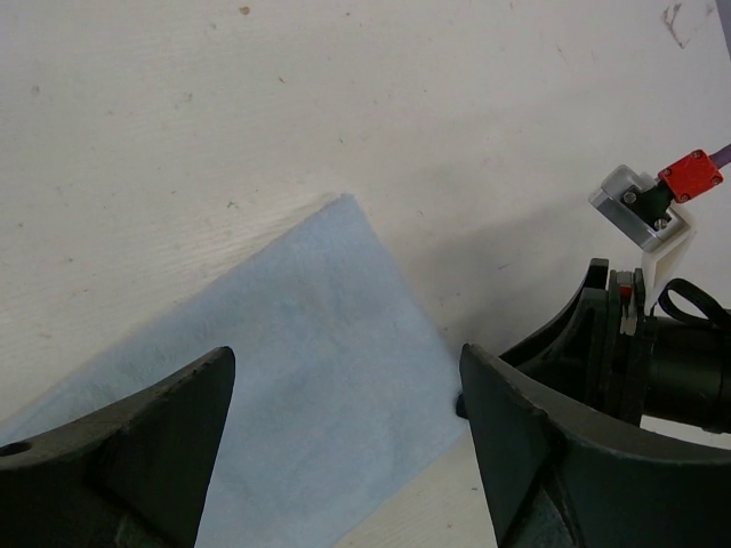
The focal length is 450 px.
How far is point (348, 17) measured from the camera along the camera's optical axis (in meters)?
0.308

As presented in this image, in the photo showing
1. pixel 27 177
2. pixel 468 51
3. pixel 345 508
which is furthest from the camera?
pixel 468 51

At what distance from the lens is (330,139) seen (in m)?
0.298

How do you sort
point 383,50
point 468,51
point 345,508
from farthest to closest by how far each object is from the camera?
point 468,51 → point 383,50 → point 345,508

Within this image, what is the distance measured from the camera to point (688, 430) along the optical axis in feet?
1.421

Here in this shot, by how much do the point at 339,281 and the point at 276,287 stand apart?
0.042 metres

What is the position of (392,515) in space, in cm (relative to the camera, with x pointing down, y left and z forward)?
(16.1, -1.3, 29.9)

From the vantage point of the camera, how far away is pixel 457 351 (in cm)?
32.8

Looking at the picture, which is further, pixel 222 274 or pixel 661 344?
pixel 222 274

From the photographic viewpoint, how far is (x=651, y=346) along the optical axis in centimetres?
21.6

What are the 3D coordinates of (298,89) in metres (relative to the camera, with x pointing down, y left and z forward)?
(-0.123, 0.049, 0.290)

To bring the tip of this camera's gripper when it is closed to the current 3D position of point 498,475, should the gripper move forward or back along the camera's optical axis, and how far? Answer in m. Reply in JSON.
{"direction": "back", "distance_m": 0.039}

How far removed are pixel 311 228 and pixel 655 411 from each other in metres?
0.223

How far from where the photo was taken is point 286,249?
0.918 feet

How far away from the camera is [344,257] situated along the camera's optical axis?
0.295 m

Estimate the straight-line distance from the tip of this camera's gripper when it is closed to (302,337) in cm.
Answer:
13.7

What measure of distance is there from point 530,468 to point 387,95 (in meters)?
0.285

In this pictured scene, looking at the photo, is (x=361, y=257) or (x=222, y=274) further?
(x=361, y=257)

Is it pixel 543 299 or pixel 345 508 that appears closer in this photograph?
pixel 345 508

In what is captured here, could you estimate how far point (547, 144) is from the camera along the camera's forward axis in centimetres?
37.7

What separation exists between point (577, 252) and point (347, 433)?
248 millimetres

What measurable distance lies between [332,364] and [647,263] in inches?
7.38

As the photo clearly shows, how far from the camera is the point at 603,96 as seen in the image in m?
0.410

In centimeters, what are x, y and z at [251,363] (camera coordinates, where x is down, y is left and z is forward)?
(5.1, 7.2, 26.6)

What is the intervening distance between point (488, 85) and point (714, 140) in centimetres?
30.4

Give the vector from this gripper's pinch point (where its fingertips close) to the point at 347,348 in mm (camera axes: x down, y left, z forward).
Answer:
(22, 8, 144)

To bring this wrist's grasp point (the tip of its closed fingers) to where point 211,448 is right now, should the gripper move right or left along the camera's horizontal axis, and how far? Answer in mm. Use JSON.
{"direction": "left", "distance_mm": 37}
